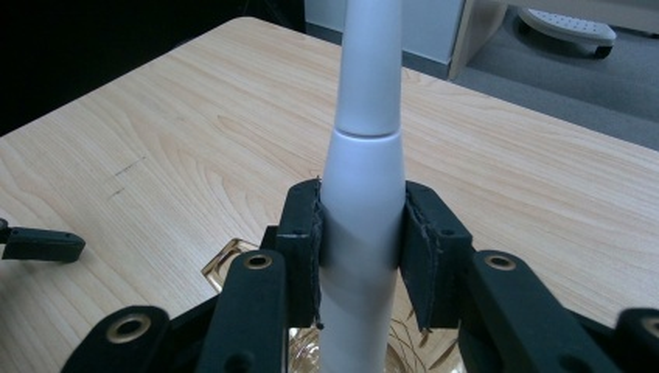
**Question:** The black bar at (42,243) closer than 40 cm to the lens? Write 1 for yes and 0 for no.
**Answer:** 1

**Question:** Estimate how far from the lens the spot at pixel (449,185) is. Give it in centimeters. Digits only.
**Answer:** 27.3

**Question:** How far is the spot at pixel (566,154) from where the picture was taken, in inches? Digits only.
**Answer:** 11.4

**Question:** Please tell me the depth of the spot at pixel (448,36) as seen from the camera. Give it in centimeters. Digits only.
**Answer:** 130.7

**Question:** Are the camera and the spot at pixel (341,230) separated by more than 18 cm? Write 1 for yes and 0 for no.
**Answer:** 0

